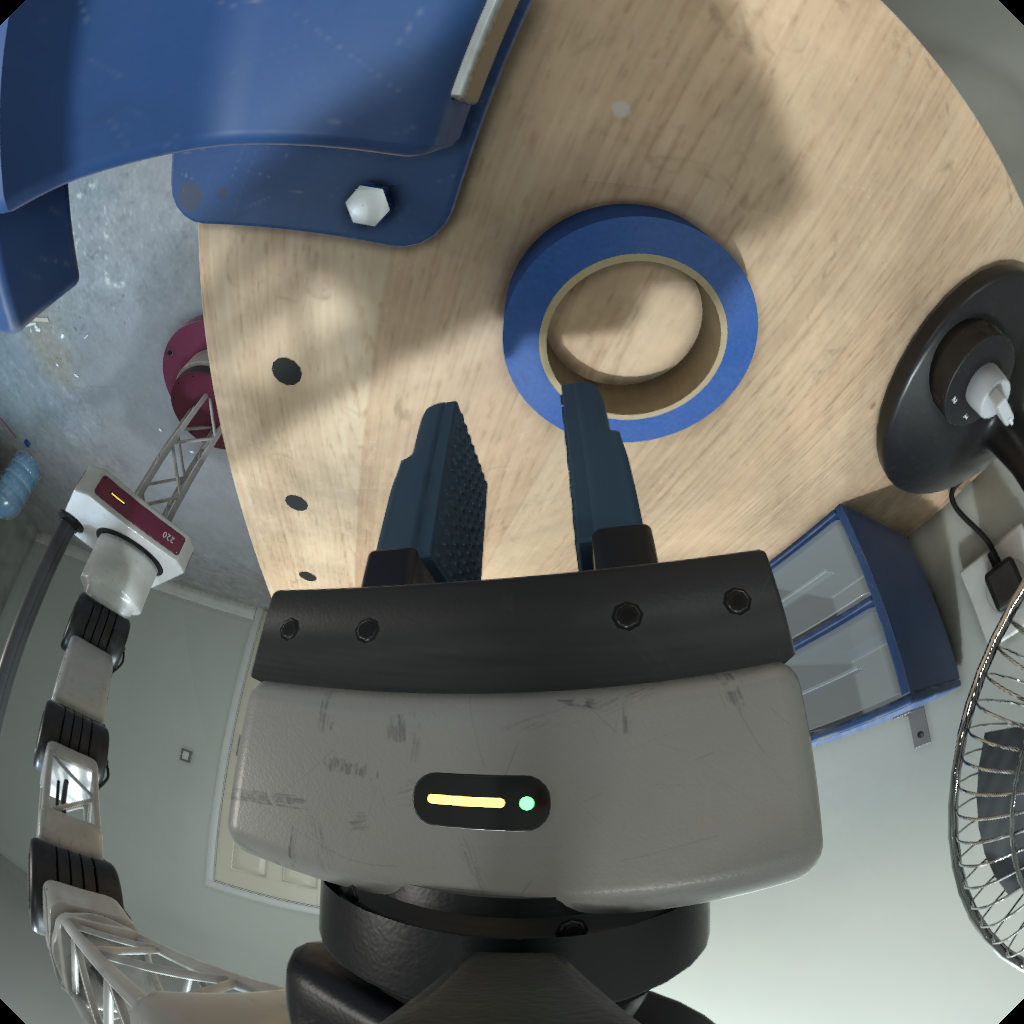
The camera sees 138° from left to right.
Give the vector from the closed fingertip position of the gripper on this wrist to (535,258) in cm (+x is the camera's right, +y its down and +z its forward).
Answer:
(0.6, -7.1, 0.8)

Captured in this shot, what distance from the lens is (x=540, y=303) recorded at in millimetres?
151

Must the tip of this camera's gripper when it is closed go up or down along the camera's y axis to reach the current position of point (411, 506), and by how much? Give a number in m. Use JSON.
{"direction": "down", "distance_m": 0.021}

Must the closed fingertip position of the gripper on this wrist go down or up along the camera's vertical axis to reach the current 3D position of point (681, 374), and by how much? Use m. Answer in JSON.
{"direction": "up", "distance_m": 0.045}

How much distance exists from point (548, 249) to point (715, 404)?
10.8 cm

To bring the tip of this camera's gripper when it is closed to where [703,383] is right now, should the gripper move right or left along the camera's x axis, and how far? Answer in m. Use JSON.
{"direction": "right", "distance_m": 0.085}

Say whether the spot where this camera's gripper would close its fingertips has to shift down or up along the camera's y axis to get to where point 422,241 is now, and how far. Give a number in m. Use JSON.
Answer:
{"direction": "up", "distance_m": 0.084}

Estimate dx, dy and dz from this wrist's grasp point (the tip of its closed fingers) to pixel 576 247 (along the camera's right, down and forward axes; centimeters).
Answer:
(2.1, -7.3, 0.2)

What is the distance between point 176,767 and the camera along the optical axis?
5.874 ft

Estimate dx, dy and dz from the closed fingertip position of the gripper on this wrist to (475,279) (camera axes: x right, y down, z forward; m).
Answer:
(-0.018, -0.079, 0.037)

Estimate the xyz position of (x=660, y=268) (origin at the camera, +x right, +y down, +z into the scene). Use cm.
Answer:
(6.5, -10.6, 15.7)

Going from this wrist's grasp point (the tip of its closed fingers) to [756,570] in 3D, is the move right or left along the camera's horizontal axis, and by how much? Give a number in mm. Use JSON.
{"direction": "right", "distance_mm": 37}

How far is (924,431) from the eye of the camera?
0.594 feet

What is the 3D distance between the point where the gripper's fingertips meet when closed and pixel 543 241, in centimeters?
8.4

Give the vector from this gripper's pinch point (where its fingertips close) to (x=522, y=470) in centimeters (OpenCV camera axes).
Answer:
(0.4, -0.3, 13.2)

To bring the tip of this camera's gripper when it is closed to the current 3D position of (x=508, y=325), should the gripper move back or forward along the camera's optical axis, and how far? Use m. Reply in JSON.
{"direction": "forward", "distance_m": 0.030}

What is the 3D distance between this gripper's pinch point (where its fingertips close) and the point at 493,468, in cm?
13.2

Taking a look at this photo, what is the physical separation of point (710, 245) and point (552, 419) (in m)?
0.106

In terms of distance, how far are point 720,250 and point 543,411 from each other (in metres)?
0.107

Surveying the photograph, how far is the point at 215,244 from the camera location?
139 millimetres
